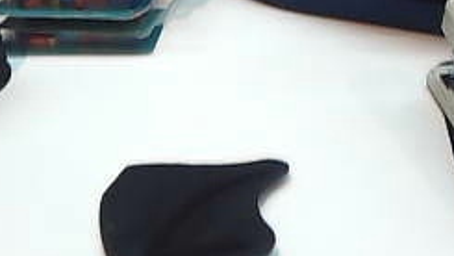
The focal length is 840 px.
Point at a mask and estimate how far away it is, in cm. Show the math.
Location: (188, 234)
Endpoints: (103, 242), (275, 237)
Apparent span = √((275 − 103)² + (242 − 237)²) = 172 px
Physical span ≈ 9.3 cm
Depth = focal length × physical span / apparent span = 840 × 9.3 / 172 = 45.4 cm
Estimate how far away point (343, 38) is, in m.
0.632
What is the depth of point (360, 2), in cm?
63.7
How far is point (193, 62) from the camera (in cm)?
62.0
